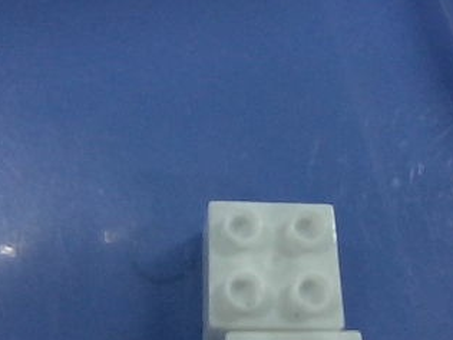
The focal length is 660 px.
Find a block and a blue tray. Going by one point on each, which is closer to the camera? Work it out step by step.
Block: pixel (270, 263), depth ~ 16.0 cm
Blue tray: pixel (58, 43), depth ~ 20.3 cm
Depths: 16.0 < 20.3
Answer: block
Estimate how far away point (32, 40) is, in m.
0.202
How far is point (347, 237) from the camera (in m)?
0.186
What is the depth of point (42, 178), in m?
0.182
